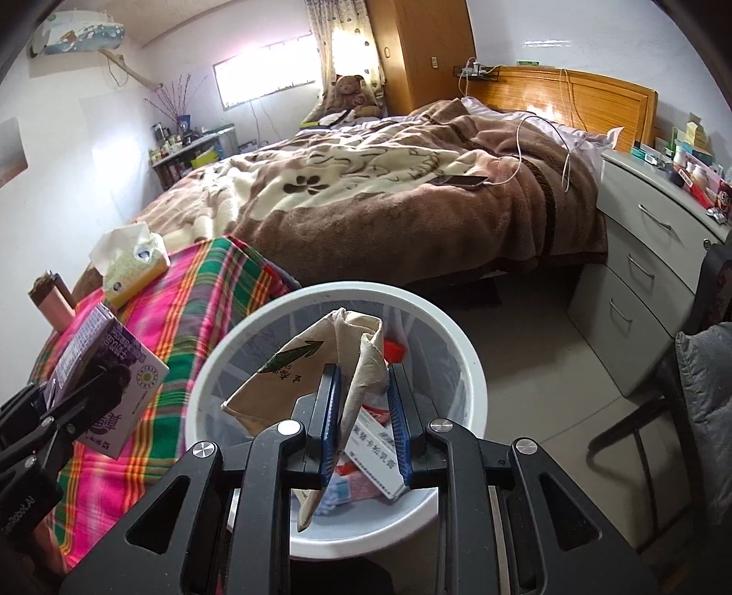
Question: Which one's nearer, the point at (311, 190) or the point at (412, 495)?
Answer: The point at (412, 495)

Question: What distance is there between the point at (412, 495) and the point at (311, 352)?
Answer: 14.8 cm

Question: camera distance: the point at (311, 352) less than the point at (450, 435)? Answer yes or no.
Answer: No

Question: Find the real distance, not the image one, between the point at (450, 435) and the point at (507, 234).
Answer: 59.3 cm

